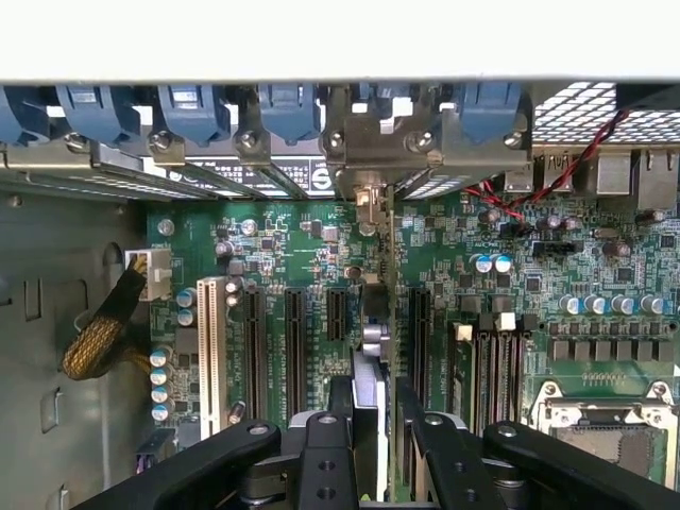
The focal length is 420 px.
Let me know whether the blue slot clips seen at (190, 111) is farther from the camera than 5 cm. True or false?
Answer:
true
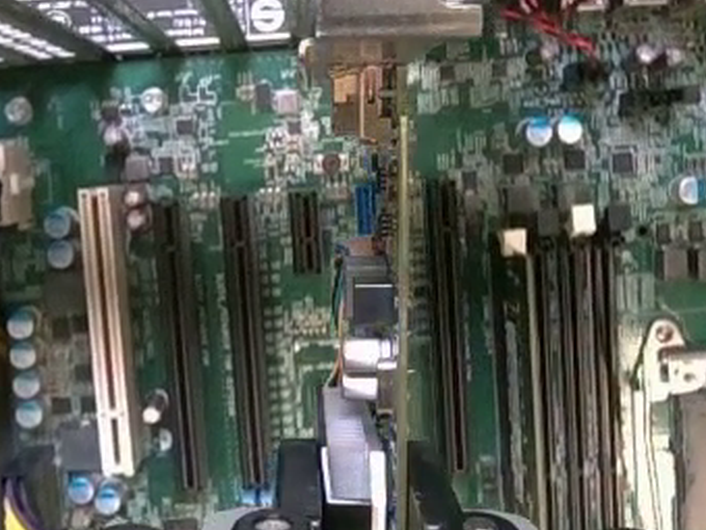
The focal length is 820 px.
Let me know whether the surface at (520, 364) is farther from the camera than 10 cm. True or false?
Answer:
true
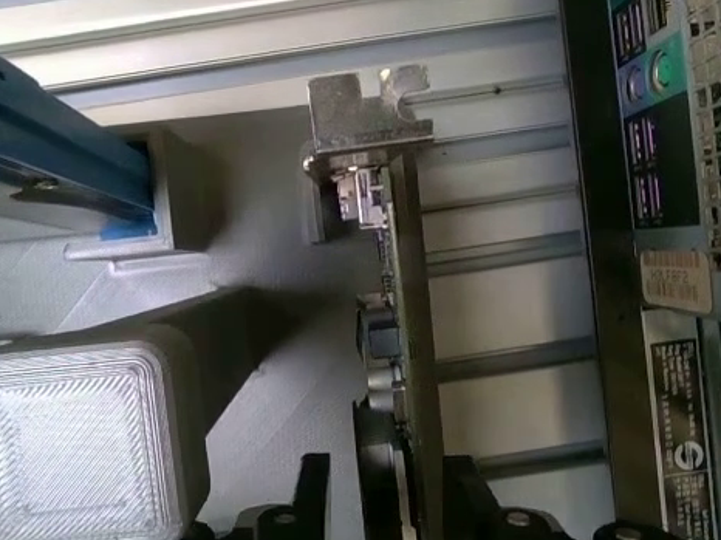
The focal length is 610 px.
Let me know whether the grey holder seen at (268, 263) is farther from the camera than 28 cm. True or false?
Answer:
false
